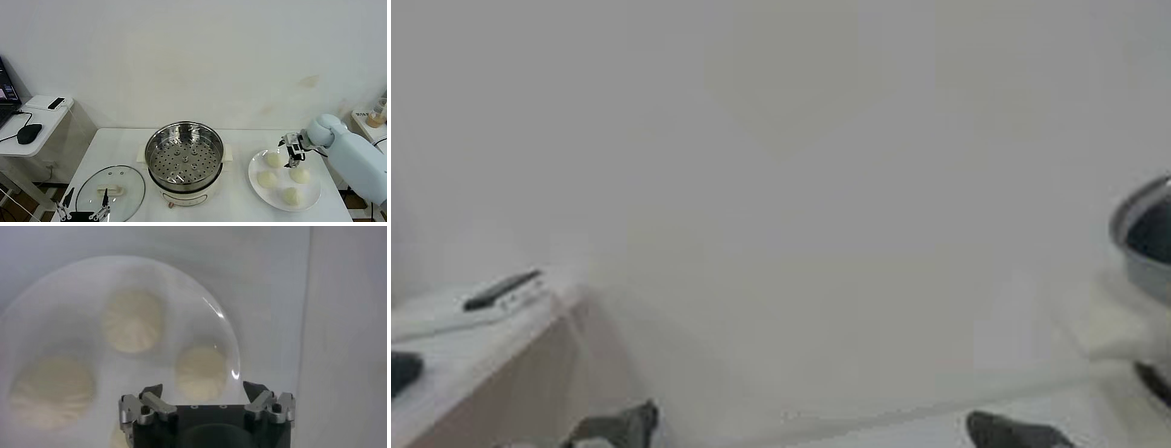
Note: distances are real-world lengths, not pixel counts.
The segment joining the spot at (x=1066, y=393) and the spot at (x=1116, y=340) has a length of 375 millimeters.
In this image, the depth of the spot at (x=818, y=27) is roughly 691 millimeters.
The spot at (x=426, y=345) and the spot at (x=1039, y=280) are 536 millimeters apart.
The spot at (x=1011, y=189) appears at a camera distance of 694 millimeters.
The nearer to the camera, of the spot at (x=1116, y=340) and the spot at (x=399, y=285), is the spot at (x=1116, y=340).
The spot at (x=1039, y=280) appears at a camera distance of 707 millimeters.
